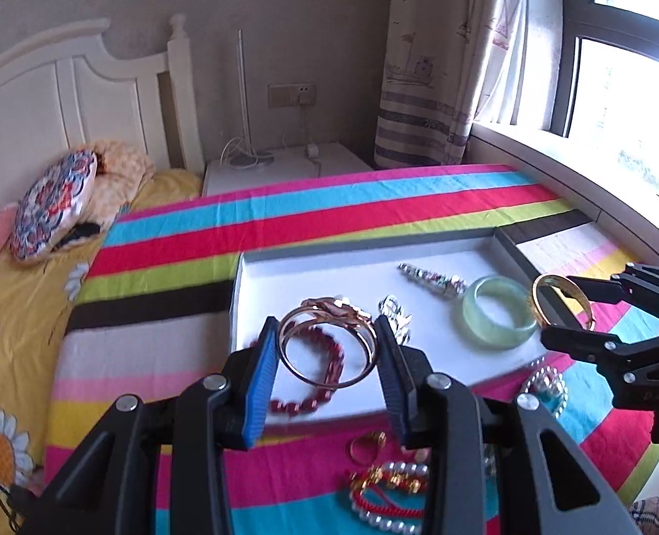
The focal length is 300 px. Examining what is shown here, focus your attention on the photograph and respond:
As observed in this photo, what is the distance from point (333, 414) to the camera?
19.0cm

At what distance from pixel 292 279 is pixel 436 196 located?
0.279 m

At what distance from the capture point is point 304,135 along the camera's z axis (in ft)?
3.442

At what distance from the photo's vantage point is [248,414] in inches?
2.86

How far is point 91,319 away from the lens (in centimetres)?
24.5

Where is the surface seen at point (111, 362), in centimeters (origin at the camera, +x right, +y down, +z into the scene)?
(-19.4, 8.8, 21.1)

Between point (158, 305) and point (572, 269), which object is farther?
point (572, 269)

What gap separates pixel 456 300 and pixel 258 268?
0.192 m

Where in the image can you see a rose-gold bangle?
(326, 350)

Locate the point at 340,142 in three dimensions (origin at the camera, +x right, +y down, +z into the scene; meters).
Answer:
(0.045, -0.485, 1.112)

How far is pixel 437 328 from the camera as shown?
0.809ft

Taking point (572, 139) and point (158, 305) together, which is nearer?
point (158, 305)

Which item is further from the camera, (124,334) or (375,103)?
(375,103)

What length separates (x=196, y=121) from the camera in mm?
860

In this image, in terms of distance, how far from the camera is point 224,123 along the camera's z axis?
92.7 centimetres

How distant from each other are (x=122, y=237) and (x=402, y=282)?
0.377 metres

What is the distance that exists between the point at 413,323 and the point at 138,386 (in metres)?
0.237

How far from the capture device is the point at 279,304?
0.269m
